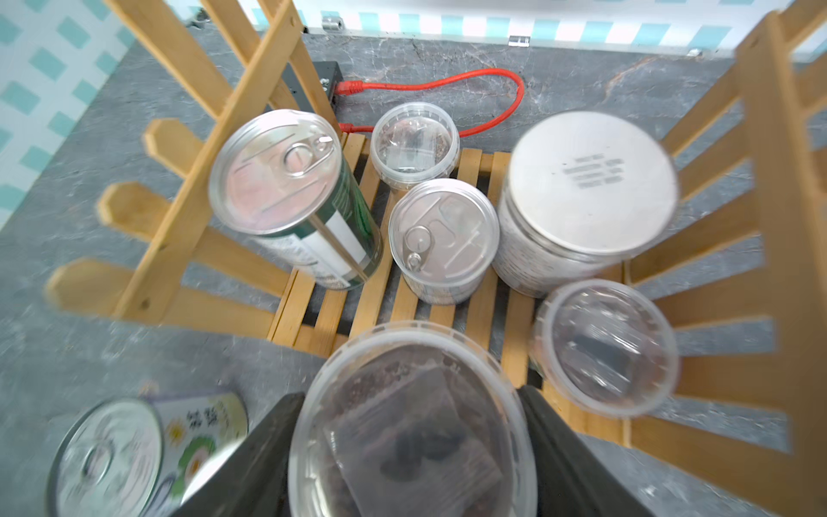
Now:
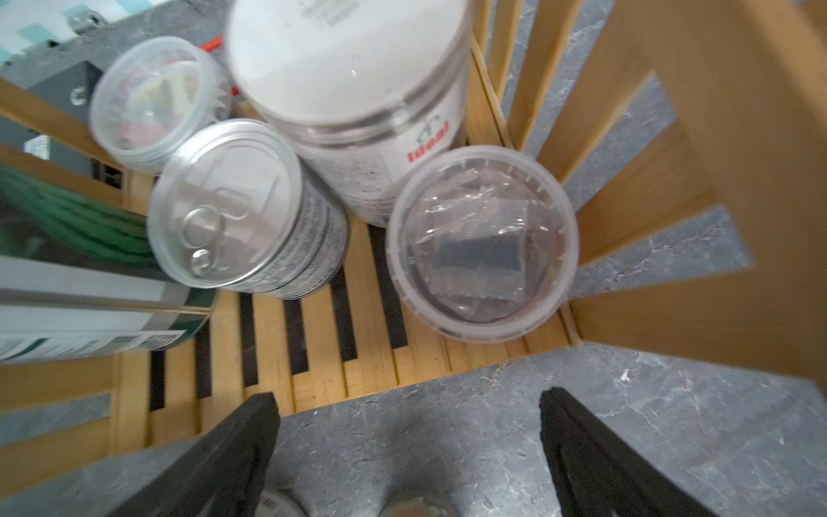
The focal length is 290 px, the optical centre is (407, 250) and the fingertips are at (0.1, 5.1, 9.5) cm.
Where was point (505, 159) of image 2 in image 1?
[641, 302]
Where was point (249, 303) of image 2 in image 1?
[394, 287]
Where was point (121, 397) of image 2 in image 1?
[286, 304]
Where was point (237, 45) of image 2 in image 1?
[516, 167]
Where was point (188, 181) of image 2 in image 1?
[420, 205]
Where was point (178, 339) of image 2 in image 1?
[343, 288]
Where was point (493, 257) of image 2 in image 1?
[610, 359]
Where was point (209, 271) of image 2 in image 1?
[416, 270]
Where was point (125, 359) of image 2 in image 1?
[297, 280]
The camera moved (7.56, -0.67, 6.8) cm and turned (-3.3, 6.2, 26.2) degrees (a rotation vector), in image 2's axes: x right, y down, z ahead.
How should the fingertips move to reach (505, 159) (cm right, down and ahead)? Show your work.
Match in image 1: (641, 302)
Lens distortion: small
With the camera's turn undone = (641, 302) rotated by (3.3, -6.2, -26.2) degrees = (590, 189)
Shift in x = 590 - 505 = 85 px
Pixels from centre = 590 - 407 = 183 px
Depth = (focal length · move right - pixels from centre · move ahead) / shift = (290 · 7.56 - 183 · 6.8) / 85 = (2192.4 - 1244.4) / 85 = 948 / 85 = 11.2 cm
Right of the camera ≈ 3.8 cm
Down from the camera ≈ -3.3 cm
Offset = (right, down, depth) - fingertips = (3.8, -3.3, 11.2) - (0.1, 5.1, 9.5) = (3.7, -8.4, 1.7) cm
If I closed now, would that point be between the fingertips? no
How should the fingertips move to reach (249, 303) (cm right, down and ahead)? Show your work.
Match in image 1: (394, 287)
Lens distortion: small
With the camera's turn undone = (394, 287) rotated by (3.3, -6.2, -26.2) degrees = (378, 280)
Shift in x = 378 - 249 = 129 px
Pixels from centre = 378 - 407 = -29 px
Depth = (focal length · move right - pixels from centre · move ahead) / shift = (290 · 7.56 - (-29) · 6.8) / 129 = (2192.4 - (-197.2)) / 129 = 2389.6 / 129 = 18.5 cm
Right of the camera ≈ -10.1 cm
Down from the camera ≈ 3.1 cm
Offset = (right, down, depth) - fingertips = (-10.1, 3.1, 18.5) - (0.1, 5.1, 9.5) = (-10.2, -2.0, 9.0) cm
If I closed now, would that point be between the fingertips? no
